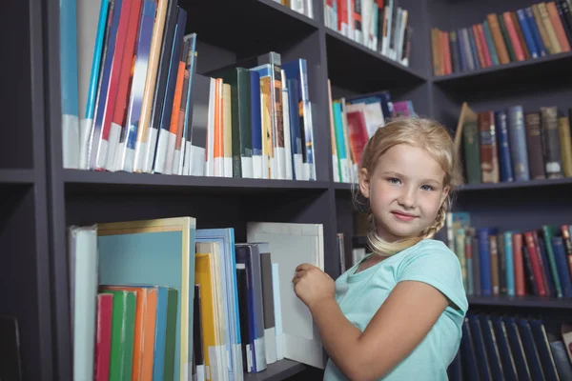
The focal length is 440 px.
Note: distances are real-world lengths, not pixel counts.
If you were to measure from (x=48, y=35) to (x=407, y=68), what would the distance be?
1.46 m

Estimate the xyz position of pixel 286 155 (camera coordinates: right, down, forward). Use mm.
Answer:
(1, -95, 1214)

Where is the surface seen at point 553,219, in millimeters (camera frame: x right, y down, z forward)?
(1244, 135, 2059)

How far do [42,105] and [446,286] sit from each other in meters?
0.82

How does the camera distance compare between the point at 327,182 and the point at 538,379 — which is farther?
the point at 538,379

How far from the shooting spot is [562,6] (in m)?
1.79

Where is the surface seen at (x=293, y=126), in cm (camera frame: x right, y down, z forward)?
(2, -18, 125)

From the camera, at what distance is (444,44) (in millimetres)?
2076

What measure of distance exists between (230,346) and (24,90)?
69 cm

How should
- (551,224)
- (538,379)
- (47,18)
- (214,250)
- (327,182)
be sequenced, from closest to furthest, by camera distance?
(47,18), (214,250), (327,182), (538,379), (551,224)

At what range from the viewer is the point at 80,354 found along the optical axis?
0.74 m

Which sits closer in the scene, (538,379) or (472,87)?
(538,379)

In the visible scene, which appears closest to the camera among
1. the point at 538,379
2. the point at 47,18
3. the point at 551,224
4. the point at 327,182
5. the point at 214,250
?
the point at 47,18

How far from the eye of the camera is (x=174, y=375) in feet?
2.94

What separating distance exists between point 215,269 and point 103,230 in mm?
269

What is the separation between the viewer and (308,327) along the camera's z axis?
121 centimetres

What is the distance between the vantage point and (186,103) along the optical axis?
0.98 metres

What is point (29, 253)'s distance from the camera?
0.69 meters

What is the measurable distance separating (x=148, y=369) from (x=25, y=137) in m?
0.47

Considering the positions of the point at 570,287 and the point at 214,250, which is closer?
the point at 214,250

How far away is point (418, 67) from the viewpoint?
2027mm

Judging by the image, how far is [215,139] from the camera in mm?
1070

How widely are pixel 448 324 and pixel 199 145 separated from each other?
27.2 inches
